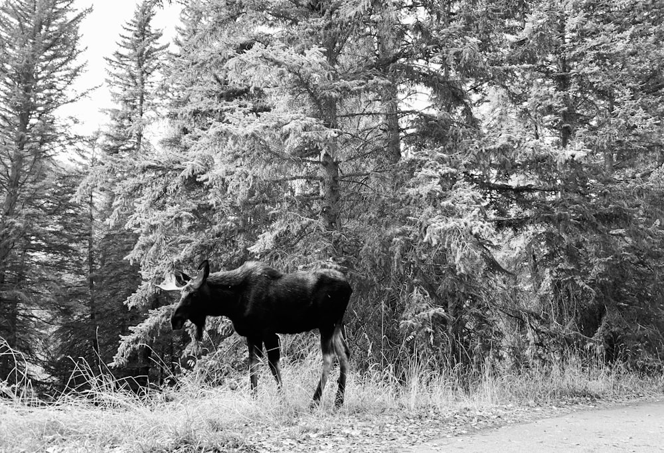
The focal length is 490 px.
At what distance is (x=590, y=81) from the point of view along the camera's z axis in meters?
12.6

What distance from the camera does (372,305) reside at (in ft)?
32.2

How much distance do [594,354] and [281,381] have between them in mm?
9194

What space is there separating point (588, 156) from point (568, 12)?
5113 mm

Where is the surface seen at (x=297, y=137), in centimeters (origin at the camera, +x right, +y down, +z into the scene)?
(-59, -154, 848)

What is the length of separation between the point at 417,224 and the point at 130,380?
16.8m

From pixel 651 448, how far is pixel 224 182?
24.4ft

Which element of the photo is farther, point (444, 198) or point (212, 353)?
point (212, 353)

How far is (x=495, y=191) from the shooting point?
10961 millimetres

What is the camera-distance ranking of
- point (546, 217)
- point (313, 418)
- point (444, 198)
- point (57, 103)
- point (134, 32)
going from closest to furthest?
point (313, 418), point (444, 198), point (546, 217), point (57, 103), point (134, 32)

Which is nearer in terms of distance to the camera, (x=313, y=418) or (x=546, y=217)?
(x=313, y=418)

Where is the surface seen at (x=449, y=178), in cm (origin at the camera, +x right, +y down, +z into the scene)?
(212, -86, 878)

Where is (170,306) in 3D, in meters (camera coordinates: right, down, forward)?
(-3.43, 1.69, 10.35)

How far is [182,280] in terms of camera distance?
632cm

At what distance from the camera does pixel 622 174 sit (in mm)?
14211

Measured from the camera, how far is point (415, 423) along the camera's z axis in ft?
20.5

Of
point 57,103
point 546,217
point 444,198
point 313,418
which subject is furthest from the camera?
point 57,103

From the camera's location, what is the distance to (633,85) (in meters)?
12.5

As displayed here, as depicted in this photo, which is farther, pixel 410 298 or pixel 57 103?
pixel 57 103

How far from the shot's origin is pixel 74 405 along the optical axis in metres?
5.52

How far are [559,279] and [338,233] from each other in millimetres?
6647

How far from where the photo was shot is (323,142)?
28.0ft

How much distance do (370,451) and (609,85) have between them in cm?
1157
